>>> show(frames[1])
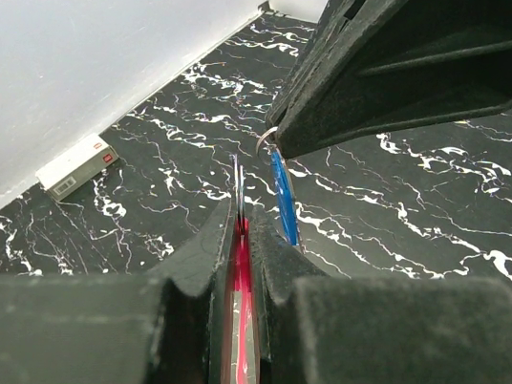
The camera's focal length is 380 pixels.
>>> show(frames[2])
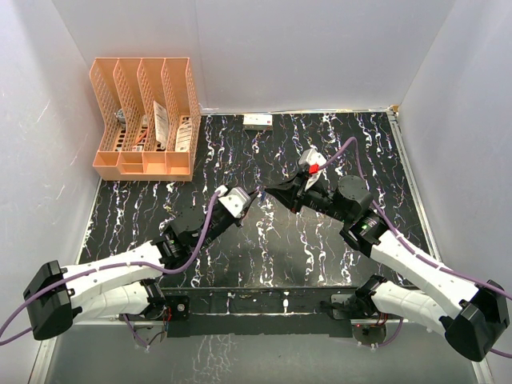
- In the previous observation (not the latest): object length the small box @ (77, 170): 11.0 cm
